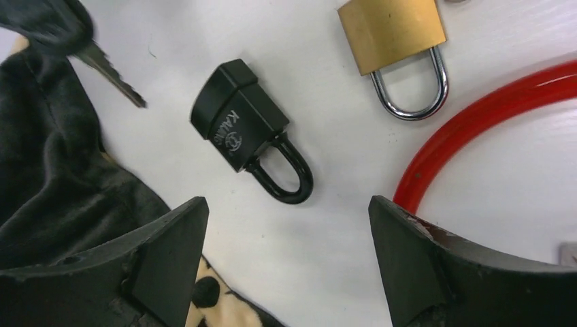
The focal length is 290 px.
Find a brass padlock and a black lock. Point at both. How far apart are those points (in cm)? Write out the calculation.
Brass padlock: at (393, 27), depth ≈ 11.5 cm
Black lock: at (239, 119), depth ≈ 16.3 cm
Offset in the image plane ≈ 7.5 cm
Depth offset = 16.3 − 11.5 = 4.8 cm
Distance = √(offset in the image plane² + depth offset²) = √(7.5² + 4.8²) = 8.9 cm
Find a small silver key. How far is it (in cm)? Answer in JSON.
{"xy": [92, 56], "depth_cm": 13.3}
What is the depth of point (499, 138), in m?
0.119
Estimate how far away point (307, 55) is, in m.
0.153
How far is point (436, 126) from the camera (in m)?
0.131
